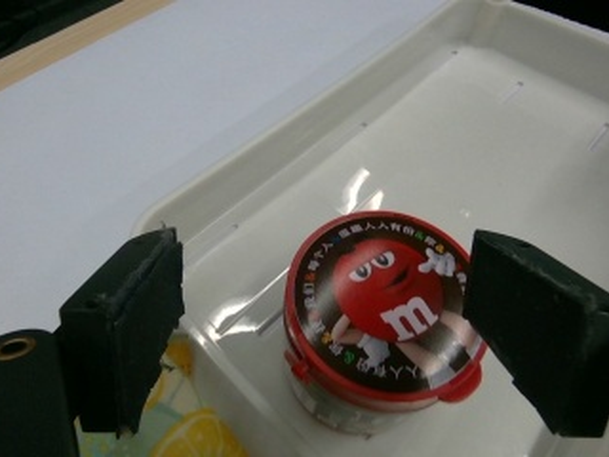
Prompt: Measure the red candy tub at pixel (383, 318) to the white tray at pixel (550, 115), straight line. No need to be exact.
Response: About 252 millimetres

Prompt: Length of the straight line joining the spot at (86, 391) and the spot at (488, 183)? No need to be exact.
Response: About 250 millimetres

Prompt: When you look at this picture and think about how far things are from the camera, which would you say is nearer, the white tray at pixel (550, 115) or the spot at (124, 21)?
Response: The white tray at pixel (550, 115)

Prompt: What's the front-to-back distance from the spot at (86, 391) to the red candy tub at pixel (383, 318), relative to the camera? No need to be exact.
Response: About 57 millimetres

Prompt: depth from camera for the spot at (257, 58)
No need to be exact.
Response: About 328 millimetres

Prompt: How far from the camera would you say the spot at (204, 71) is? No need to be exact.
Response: About 318 millimetres

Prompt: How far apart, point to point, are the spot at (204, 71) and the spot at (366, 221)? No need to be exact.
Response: About 234 millimetres

